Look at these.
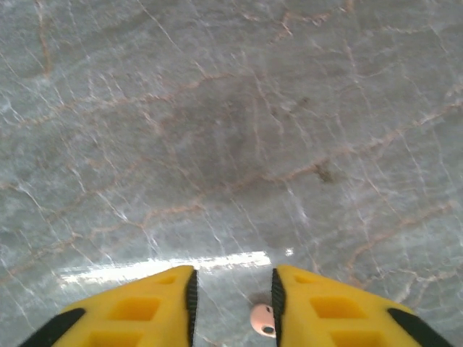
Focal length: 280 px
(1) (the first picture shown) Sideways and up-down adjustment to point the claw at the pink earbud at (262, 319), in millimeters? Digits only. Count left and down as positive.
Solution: (-14, +58)
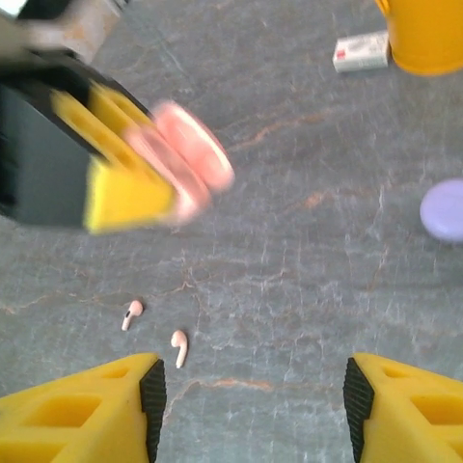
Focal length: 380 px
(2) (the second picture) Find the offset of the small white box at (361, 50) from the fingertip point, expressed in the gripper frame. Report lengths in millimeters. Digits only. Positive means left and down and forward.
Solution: (-110, -68, +358)
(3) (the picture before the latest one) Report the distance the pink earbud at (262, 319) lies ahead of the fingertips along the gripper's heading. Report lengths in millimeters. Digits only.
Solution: 27
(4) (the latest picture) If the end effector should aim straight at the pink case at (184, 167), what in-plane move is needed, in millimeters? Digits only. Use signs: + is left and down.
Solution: (+34, -19)
